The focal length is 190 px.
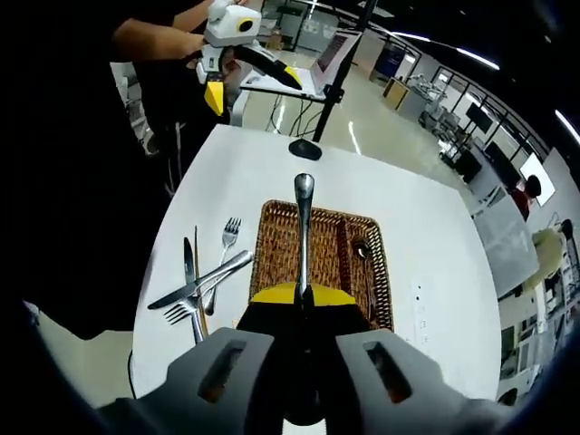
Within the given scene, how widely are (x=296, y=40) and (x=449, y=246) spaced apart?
23.191ft

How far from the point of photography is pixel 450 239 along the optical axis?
528mm

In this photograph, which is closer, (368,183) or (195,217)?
(195,217)

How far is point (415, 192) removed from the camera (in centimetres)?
62.3

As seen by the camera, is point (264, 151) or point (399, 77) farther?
point (399, 77)

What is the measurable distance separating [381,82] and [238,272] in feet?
22.655

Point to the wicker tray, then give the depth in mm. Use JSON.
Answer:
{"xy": [272, 237], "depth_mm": 373}

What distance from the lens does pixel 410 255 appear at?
440 millimetres

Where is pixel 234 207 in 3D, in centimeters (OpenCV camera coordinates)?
(-14.1, 1.3, 39.6)

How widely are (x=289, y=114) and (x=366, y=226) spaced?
2336 mm

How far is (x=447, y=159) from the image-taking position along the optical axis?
317.2 centimetres

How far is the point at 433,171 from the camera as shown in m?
2.675

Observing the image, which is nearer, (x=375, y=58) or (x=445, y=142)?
(x=445, y=142)

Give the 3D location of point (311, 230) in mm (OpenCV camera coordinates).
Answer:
(24, 61, 406)

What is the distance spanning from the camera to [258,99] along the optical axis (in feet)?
8.138

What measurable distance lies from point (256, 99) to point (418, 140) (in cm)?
322.0

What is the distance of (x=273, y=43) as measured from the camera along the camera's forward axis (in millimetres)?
4811

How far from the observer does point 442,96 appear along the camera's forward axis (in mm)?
3546
